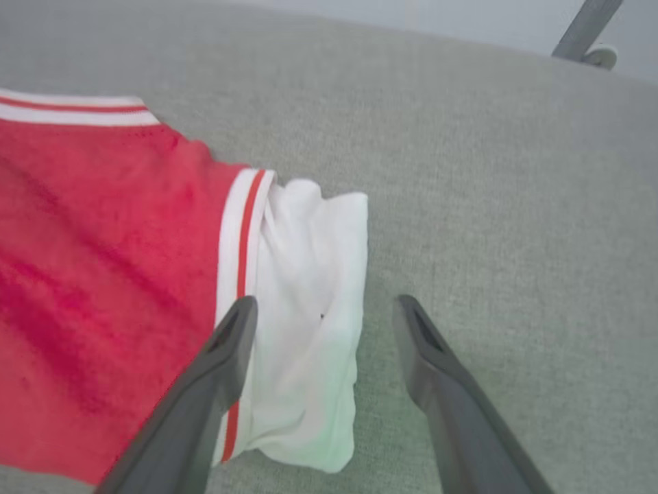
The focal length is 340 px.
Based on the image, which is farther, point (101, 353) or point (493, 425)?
point (101, 353)

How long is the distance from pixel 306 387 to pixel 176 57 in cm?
24.1

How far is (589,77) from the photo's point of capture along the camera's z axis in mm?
267

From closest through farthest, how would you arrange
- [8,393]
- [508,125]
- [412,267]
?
[8,393] < [412,267] < [508,125]

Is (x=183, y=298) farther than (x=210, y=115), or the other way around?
(x=210, y=115)

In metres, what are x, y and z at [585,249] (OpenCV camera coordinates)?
(0.148, 0.001, 0.197)

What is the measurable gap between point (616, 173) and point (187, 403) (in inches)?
11.18

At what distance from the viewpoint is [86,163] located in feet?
0.56

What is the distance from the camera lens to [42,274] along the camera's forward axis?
0.465ft

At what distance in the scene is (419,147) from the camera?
0.709 feet

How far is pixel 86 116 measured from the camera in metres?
0.19

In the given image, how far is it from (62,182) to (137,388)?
0.372ft

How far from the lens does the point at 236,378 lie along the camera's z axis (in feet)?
0.26

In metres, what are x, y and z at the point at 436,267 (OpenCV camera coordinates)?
(0.058, 0.011, 0.184)

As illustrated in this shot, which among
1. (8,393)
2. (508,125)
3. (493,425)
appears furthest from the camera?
(508,125)

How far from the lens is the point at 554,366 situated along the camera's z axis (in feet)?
0.55

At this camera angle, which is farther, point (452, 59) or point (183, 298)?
point (452, 59)

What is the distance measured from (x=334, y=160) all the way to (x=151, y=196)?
0.343 ft

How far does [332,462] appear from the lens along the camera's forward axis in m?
0.12

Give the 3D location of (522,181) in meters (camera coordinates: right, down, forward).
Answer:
(0.121, -0.041, 0.213)

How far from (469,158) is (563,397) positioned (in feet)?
0.46

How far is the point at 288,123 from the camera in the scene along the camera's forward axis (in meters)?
0.21

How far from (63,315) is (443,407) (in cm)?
15.1
